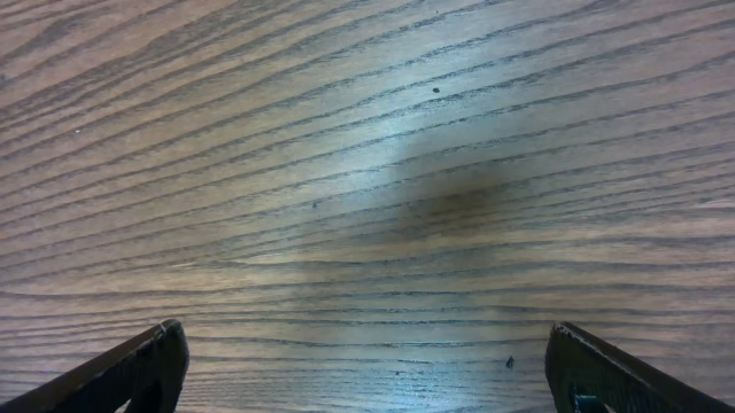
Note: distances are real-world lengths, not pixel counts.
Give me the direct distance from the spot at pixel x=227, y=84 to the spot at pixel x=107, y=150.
6.8 centimetres
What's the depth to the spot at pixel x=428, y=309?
15.1 centimetres
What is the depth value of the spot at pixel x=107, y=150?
17.0 centimetres
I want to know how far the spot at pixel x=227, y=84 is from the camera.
15.5 centimetres
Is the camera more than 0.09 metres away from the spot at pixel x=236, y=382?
yes
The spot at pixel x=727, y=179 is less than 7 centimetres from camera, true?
no
